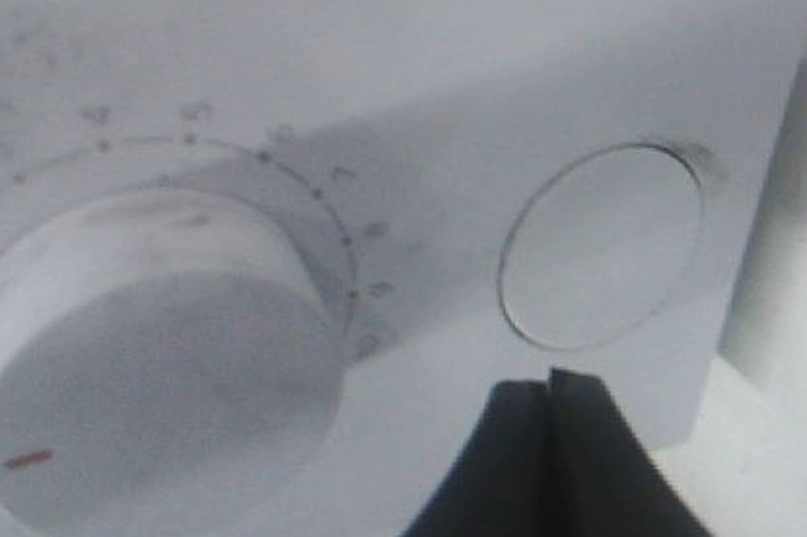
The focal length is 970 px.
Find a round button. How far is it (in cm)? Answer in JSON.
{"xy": [601, 248], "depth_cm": 14.6}
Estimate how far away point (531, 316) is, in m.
0.15
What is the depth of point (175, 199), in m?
0.11
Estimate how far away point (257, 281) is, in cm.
10.3
